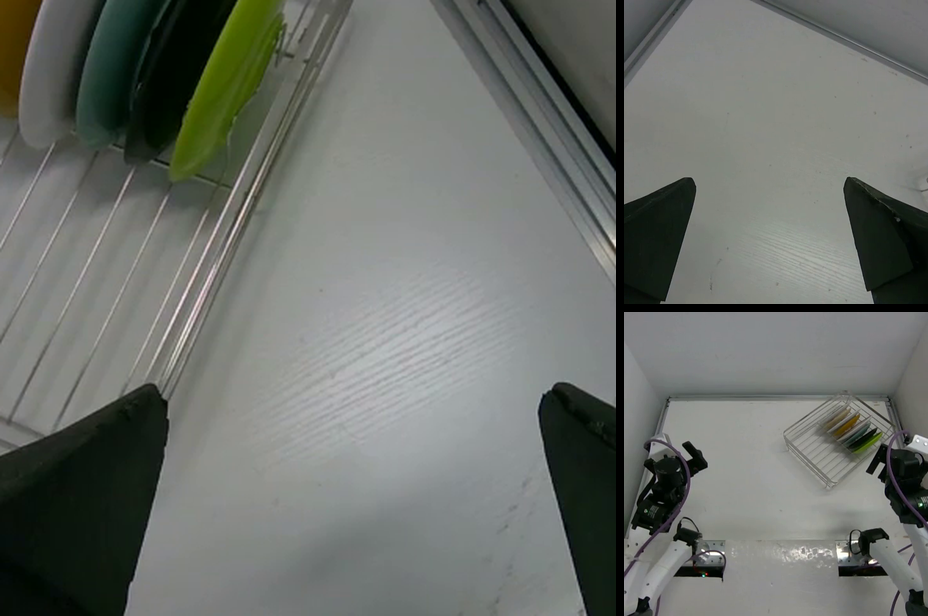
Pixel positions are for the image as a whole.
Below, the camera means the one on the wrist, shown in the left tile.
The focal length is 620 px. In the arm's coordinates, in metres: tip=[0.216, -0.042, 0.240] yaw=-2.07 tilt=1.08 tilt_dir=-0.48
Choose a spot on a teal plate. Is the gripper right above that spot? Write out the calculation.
Teal plate: at (132, 22)
Where the gripper would land: (371, 429)
Error right in the image ≈ -0.118 m
Error up in the image ≈ 0.202 m
Image right, in the arm's axes = (cos(yaw), sin(yaw)) = (cos(-2.07), sin(-2.07)) = (-0.479, -0.878)
Image up, in the arm's axes = (-sin(yaw), cos(yaw)) = (0.878, -0.479)
Move = error right × image right + error up × image up = -0.118 × (-0.479, -0.878) + 0.202 × (0.878, -0.479) = (0.234, 0.007) m
Target = tip + move = (0.216, -0.042) + (0.234, 0.007) = (0.450, -0.035) m
Length of the move = √(0.234² + 0.007²) = 0.234 m
Lined up (within 0.02 m)? 0.234 ≥ 0.02, so no
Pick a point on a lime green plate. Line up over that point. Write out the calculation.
Lime green plate: at (235, 55)
Where the gripper would land: (371, 429)
Error right in the image ≈ -0.063 m
Error up in the image ≈ 0.178 m
Image right, in the arm's axes = (cos(yaw), sin(yaw)) = (cos(-2.07), sin(-2.07)) = (-0.479, -0.878)
Image up, in the arm's axes = (-sin(yaw), cos(yaw)) = (0.878, -0.479)
Move = error right × image right + error up × image up = -0.063 × (-0.479, -0.878) + 0.178 × (0.878, -0.479) = (0.186, -0.030) m
Target = tip + move = (0.216, -0.042) + (0.186, -0.030) = (0.402, -0.072) m
Length of the move = √(0.186² + (-0.030)²) = 0.188 m
Lined up to begin with (within 0.02 m)? 0.188 ≥ 0.02, so no
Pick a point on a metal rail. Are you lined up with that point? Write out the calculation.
Metal rail: at (586, 217)
Where the gripper would land: (371, 429)
Error right in the image ≈ 0.157 m
Error up in the image ≈ 0.148 m
Image right, in the arm's axes = (cos(yaw), sin(yaw)) = (cos(-2.07), sin(-2.07)) = (-0.479, -0.878)
Image up, in the arm's axes = (-sin(yaw), cos(yaw)) = (0.878, -0.479)
Move = error right × image right + error up × image up = 0.157 × (-0.479, -0.878) + 0.148 × (0.878, -0.479) = (0.055, -0.209) m
Target = tip + move = (0.216, -0.042) + (0.055, -0.209) = (0.271, -0.251) m
Length of the move = √(0.055² + (-0.209)²) = 0.216 m
Lined up (within 0.02 m)? 0.216 ≥ 0.02, so no
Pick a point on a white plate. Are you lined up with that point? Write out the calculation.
White plate: at (77, 14)
Where the gripper would land: (371, 429)
Error right in the image ≈ -0.137 m
Error up in the image ≈ 0.193 m
Image right, in the arm's axes = (cos(yaw), sin(yaw)) = (cos(-2.07), sin(-2.07)) = (-0.479, -0.878)
Image up, in the arm's axes = (-sin(yaw), cos(yaw)) = (0.878, -0.479)
Move = error right × image right + error up × image up = -0.137 × (-0.479, -0.878) + 0.193 × (0.878, -0.479) = (0.235, 0.028) m
Target = tip + move = (0.216, -0.042) + (0.235, 0.028) = (0.451, -0.014) m
Length of the move = √(0.235² + 0.028²) = 0.237 m
Lined up (within 0.02 m)? 0.237 ≥ 0.02, so no
